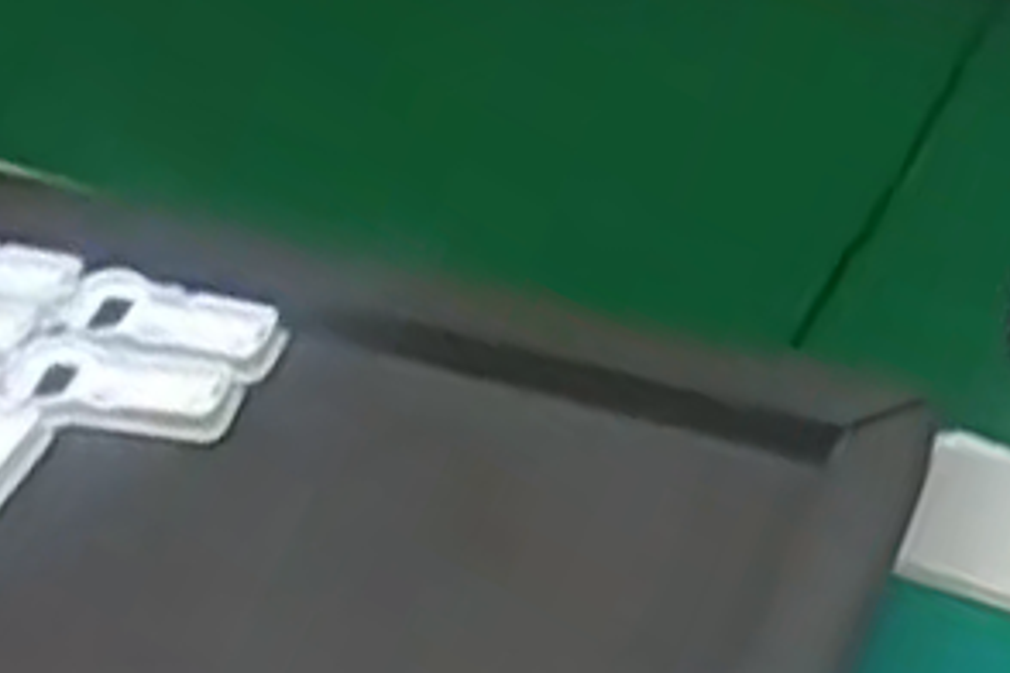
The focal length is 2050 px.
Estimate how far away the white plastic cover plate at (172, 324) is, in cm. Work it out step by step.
Endpoints: (69, 295), (282, 350)
Real span ≈ 5.4 cm
Span in the image = √((282 − 69)² + (350 − 295)²) = 220 px
Distance = focal length × real span ÷ span in the image = 2050 × 5.4 ÷ 220 = 50.3 cm
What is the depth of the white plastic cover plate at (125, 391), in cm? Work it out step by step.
Endpoints: (6, 375), (238, 414)
Real span ≈ 5.6 cm
Span in the image = √((238 − 6)² + (414 − 375)²) = 235 px
Distance = focal length × real span ÷ span in the image = 2050 × 5.6 ÷ 235 = 48.9 cm
